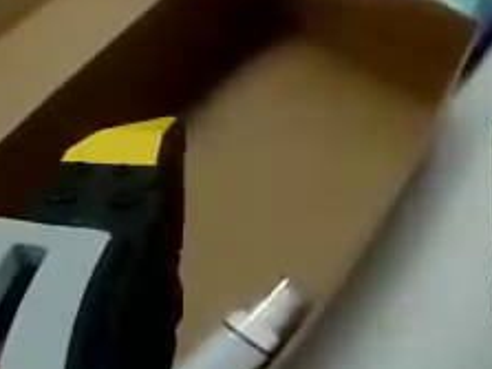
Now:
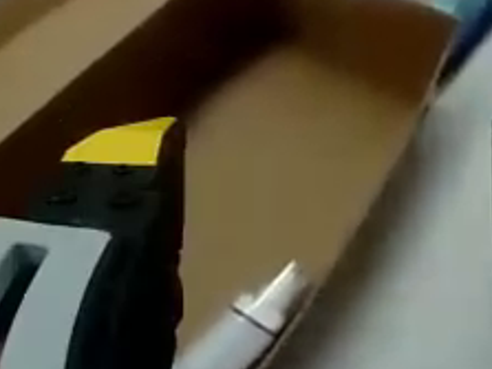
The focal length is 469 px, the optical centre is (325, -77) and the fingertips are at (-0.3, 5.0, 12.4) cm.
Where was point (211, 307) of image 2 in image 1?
[203, 324]
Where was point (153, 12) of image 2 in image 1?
[154, 3]
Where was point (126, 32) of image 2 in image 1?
[127, 23]
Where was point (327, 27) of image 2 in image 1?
[336, 21]
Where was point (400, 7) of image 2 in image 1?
[414, 6]
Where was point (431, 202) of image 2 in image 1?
[443, 208]
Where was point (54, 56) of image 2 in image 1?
[52, 48]
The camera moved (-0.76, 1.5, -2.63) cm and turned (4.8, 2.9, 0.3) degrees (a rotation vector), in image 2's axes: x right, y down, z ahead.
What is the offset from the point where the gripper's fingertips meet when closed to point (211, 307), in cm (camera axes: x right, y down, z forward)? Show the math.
Match in image 1: (203, 324)
Lens distortion: too large to triangulate
Estimated depth ≈ 18.2 cm
Right of the camera ≈ -6.1 cm
Down from the camera ≈ 20.5 cm
From the fingertips = (right, down, depth) − fingertips = (-6.1, 20.5, 18.2) − (-0.3, 5.0, 12.4) = (-5.8, 15.5, 5.8) cm
Between the fingers? no
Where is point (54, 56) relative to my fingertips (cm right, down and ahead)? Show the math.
Match in image 1: (52, 48)
Lens distortion: large, but it has little effect on this depth
Corrected for the turn = (52, 48) rotated by (-4.8, -2.9, -0.3) degrees = (12, 98)
Disparity in x = 12 − 54 = -42 px
Pixels from centre = 12 − 325 = -313 px
Depth = (focal length × move right − pixels from centre × move ahead) ÷ disparity = (469 × (-0.76) − (-313) × (-2.63)) ÷ (-42) = (-356.44 − 823.19) ÷ (-42) = -1179.63 ÷ (-42) = 28.1 cm
Right of the camera ≈ -19.2 cm
Down from the camera ≈ 9.3 cm
From the fingertips = (right, down, depth) − fingertips = (-19.2, 9.3, 28.1) − (-0.3, 5.0, 12.4) = (-18.9, 4.3, 15.7) cm
Between the fingers? no
